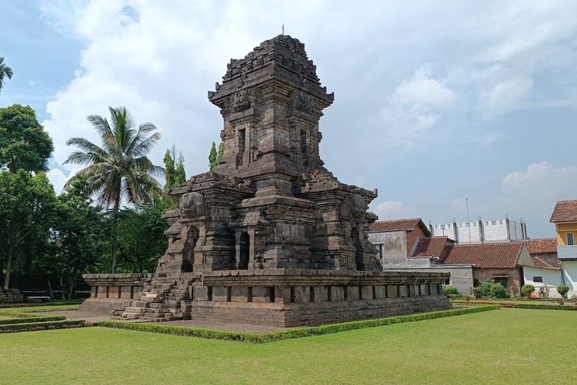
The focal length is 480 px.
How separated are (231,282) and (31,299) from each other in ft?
67.1

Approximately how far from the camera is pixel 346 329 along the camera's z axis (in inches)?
508

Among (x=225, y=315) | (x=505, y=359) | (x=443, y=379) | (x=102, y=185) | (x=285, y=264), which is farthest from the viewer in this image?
(x=102, y=185)

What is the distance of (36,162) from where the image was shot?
3572 cm

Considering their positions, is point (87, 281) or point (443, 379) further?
point (87, 281)

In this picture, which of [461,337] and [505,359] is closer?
[505,359]

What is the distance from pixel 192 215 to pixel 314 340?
29.4ft

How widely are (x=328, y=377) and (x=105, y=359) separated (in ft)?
13.9

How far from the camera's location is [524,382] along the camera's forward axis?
7133mm

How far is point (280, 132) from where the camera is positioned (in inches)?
825

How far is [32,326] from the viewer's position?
531 inches

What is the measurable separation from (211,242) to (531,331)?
11.0 m

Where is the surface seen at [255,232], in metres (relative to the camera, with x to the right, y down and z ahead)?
(-1.21, 1.49, 17.81)

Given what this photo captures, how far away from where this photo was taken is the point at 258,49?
72.2ft

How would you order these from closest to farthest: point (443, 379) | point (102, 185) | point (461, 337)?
point (443, 379) → point (461, 337) → point (102, 185)

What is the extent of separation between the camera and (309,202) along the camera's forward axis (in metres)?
19.0

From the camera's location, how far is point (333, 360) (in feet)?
28.5

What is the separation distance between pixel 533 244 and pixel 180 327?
4077cm

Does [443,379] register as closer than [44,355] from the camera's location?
Yes

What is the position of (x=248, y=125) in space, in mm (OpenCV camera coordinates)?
(-1736, -2915, 21141)

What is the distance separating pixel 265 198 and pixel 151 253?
18.4m

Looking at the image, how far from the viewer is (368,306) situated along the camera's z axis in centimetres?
1606

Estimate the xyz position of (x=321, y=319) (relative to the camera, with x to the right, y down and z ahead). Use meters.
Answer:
(0.97, 3.67, 13.93)
